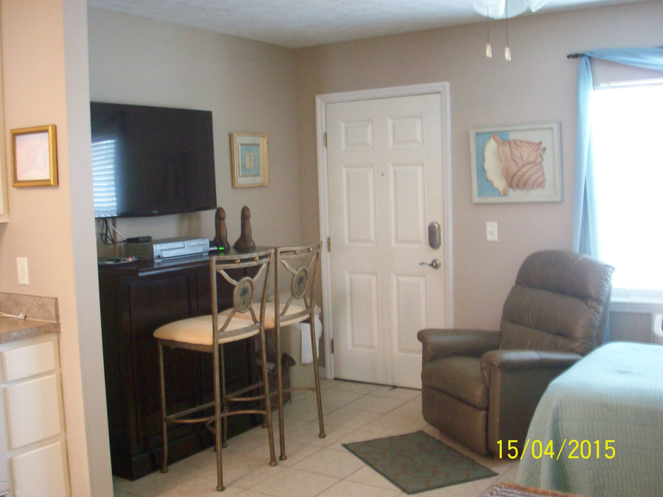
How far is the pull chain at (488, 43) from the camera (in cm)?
255.0
